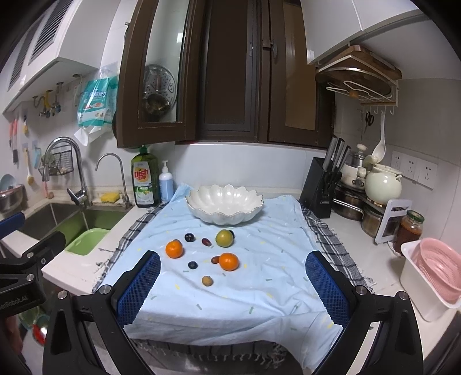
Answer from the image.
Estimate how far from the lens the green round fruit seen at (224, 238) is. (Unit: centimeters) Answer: Somewhere near 46.4 cm.
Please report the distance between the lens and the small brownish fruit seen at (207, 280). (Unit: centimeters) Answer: Roughly 34.2 cm from the viewpoint.
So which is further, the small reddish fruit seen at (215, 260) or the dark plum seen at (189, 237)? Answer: The dark plum is deeper.
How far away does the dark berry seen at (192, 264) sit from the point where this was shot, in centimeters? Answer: The dark berry seen at (192, 264) sits about 38.9 cm away.
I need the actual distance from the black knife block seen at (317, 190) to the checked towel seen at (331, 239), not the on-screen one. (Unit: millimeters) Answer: They're about 203 mm apart.
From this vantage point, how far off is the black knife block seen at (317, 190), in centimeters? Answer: I'd estimate 62.8 cm.
